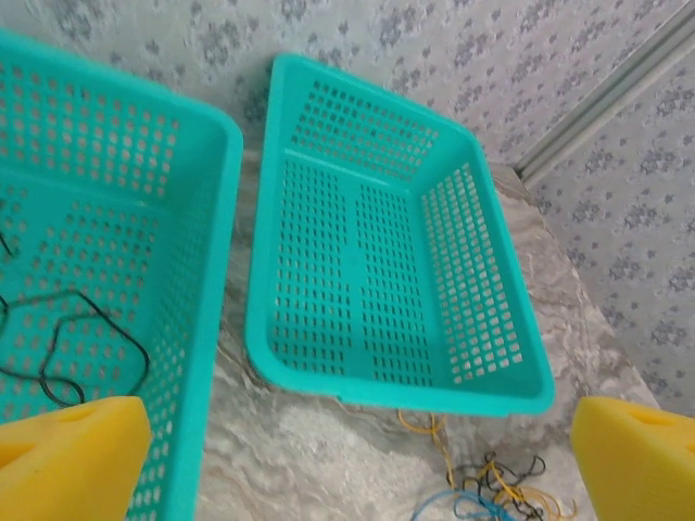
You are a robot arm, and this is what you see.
(1) For my depth test, please say which of the surface at (536, 334) and the surface at (39, 357) is the farther object.
Solution: the surface at (536, 334)
(2) Identify the one closer to the camera: the surface at (88, 473) or the surface at (387, 137).
Solution: the surface at (88, 473)
(3) Next: the surface at (450, 294) or the surface at (142, 243), which is closer to the camera?
Solution: the surface at (142, 243)
